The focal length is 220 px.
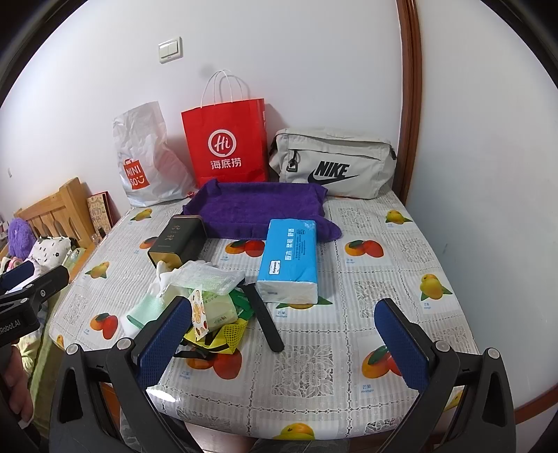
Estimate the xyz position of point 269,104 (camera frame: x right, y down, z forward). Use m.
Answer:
(-0.046, -0.427, 0.595)

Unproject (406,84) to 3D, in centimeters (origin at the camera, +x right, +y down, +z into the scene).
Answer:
(41.4, -51.6, 49.6)

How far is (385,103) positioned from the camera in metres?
0.57

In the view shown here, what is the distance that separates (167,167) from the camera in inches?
21.61

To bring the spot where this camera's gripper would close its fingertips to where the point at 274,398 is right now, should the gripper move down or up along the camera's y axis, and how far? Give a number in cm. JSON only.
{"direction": "down", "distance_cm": 16.3}

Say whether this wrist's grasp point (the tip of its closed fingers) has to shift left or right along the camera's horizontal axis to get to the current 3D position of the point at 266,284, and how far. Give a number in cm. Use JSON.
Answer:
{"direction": "left", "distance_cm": 2.7}

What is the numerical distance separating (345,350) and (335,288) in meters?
0.11

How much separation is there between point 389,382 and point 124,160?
79.7 cm

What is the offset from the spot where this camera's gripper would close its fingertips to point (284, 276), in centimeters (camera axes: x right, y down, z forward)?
(-0.1, 2.0, 17.3)

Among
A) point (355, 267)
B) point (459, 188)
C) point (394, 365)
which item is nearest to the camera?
point (394, 365)

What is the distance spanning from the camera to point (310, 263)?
1.047 ft

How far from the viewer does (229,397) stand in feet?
0.69

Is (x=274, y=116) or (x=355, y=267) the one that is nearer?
(x=355, y=267)

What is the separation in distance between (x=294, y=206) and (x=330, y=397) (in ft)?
1.46

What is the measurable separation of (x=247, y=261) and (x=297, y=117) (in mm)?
499

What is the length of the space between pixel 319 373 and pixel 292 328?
0.08m

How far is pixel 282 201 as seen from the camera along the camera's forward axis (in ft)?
1.88

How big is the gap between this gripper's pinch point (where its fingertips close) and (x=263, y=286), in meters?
0.19

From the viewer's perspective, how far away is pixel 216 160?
59.3cm

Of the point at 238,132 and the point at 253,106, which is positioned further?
the point at 238,132

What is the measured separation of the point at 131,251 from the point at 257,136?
1.501 ft

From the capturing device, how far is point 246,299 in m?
0.33

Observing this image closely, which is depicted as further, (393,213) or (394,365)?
(393,213)

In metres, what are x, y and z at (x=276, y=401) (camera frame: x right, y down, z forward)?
(-0.010, 0.203, 0.207)

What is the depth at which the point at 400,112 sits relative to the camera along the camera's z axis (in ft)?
1.92

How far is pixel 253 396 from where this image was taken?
0.21 m

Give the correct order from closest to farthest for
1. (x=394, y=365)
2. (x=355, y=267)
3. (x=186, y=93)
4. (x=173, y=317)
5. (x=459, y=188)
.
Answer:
(x=173, y=317), (x=394, y=365), (x=355, y=267), (x=459, y=188), (x=186, y=93)
